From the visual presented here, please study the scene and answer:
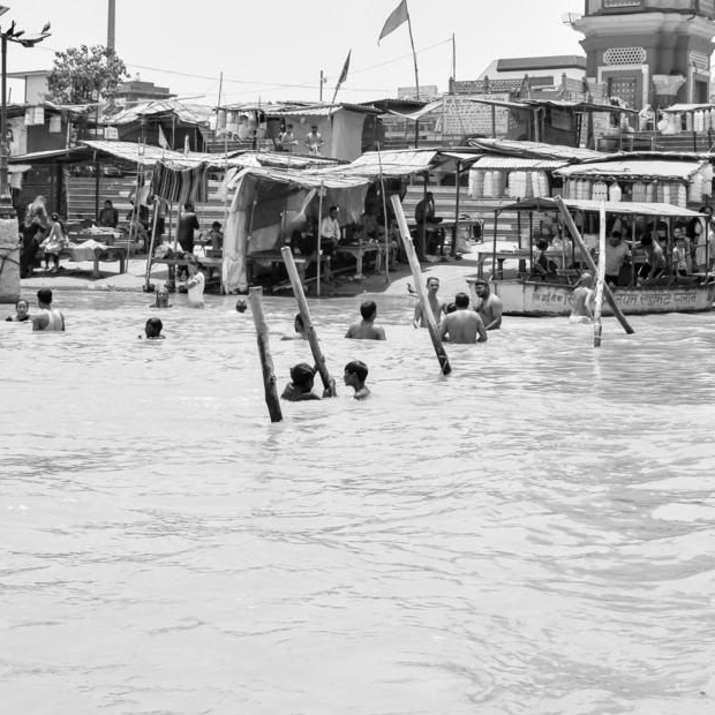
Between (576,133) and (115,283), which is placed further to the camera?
(576,133)

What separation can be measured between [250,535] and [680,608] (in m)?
3.13

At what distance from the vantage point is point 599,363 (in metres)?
20.1

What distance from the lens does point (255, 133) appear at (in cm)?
3781

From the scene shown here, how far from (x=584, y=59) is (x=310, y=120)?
38.1 metres

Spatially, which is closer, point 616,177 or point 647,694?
point 647,694

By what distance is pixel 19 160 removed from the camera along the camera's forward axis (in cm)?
3410

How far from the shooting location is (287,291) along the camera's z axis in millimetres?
29344

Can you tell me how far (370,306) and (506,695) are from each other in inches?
508

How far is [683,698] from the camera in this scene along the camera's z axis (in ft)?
23.9

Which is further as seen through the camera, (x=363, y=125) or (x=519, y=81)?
(x=519, y=81)

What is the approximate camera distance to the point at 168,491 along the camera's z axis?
11723 millimetres

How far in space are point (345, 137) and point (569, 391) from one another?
22358mm

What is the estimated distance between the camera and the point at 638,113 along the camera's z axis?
45299mm

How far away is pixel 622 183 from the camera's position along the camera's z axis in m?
29.1

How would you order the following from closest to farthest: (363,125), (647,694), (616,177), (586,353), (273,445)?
(647,694) → (273,445) → (586,353) → (616,177) → (363,125)

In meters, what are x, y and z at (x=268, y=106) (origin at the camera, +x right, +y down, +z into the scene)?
(-2.31, -6.50, 37.11)

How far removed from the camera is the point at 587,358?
2061 centimetres

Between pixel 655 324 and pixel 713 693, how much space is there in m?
17.4

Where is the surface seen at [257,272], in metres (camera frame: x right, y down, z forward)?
(-1.99, -1.69, 28.79)

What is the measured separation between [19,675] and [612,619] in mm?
3372

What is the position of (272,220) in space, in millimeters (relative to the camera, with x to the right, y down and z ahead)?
(-1653, -2665, 28072)

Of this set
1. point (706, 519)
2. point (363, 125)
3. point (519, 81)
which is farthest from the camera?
point (519, 81)
